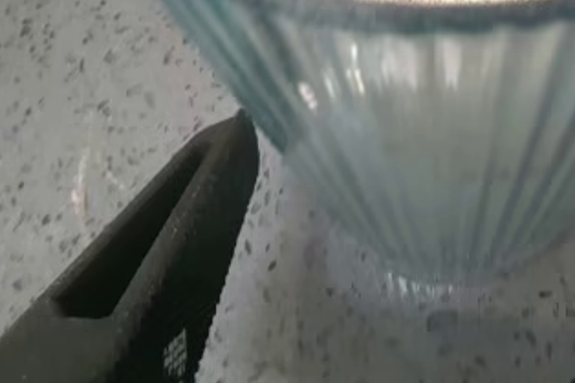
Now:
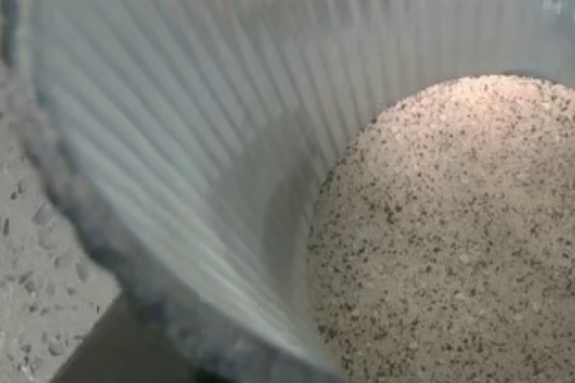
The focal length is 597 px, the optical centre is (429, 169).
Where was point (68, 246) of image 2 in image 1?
[137, 80]
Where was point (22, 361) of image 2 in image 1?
[106, 169]
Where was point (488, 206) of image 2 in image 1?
hidden
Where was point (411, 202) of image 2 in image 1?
hidden
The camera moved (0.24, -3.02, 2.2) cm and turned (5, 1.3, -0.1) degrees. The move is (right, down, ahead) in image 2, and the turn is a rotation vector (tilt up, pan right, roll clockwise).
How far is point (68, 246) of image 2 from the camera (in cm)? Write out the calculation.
Same point in image 1: (137, 80)
Lens distortion: small
With the camera's turn undone = (137, 80) rotated by (-5, -1.3, 0.1) degrees = (123, 131)
Parallax in y = 131 - 246 = -115 px
Pixels from centre = 131 - 169 = -38 px
Depth = (focal length * move down - pixels from centre * move ahead) / parallax = (597 * (-3.02) - (-38) * 2.2) / (-115) = (-1802.94 - (-83.6)) / (-115) = -1719.34 / (-115) = 15.0 cm
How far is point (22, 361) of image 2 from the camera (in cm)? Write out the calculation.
Same point in image 1: (106, 169)
Lens distortion: small
With the camera's turn undone = (106, 169) rotated by (-5, -1.3, 0.1) degrees = (87, 221)
Parallax in y = 221 - 361 = -140 px
Pixels from centre = 221 - 169 = 52 px
Depth = (focal length * move down - pixels from centre * move ahead) / parallax = (597 * (-3.02) - 52 * 2.2) / (-140) = (-1802.94 - 114.4) / (-140) = -1917.34 / (-140) = 13.7 cm
